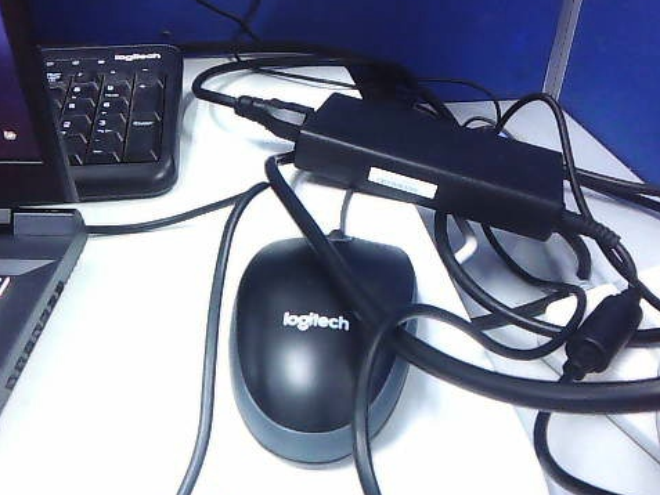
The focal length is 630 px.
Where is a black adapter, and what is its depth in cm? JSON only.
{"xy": [378, 148], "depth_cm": 30.4}
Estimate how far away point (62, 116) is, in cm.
34.3
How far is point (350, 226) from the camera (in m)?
0.290
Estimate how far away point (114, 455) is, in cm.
18.9
